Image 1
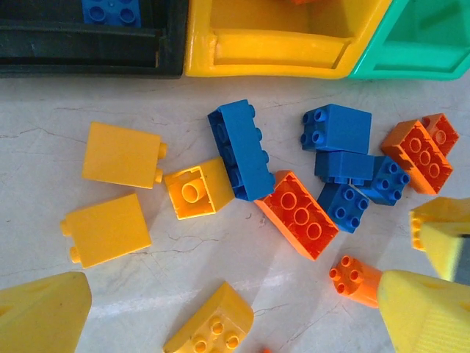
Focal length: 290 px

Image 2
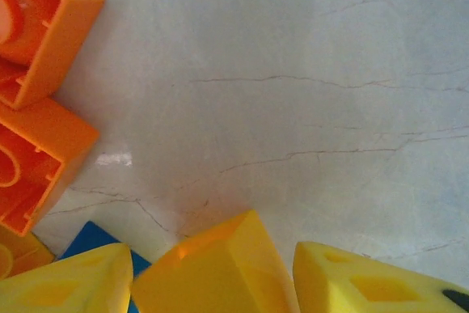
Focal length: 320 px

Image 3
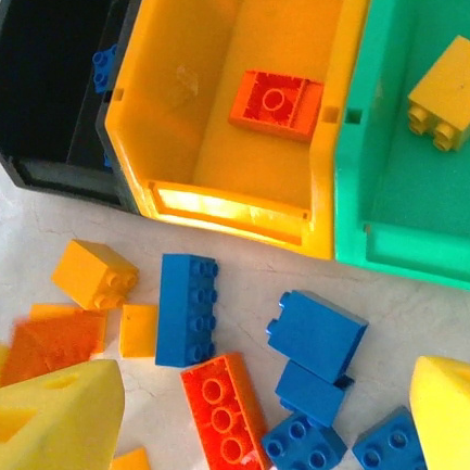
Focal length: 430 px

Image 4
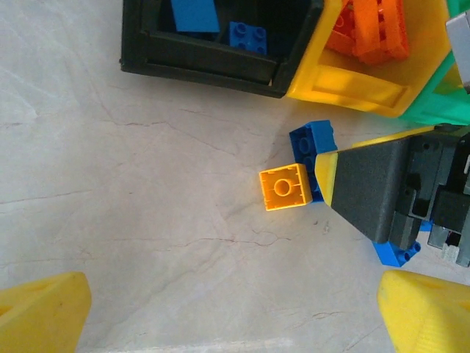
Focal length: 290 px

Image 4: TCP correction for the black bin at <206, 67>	left by 0.017 m / up by 0.054 m
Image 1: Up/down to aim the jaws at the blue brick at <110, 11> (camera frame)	up
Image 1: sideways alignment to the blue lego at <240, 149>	right by 0.006 m
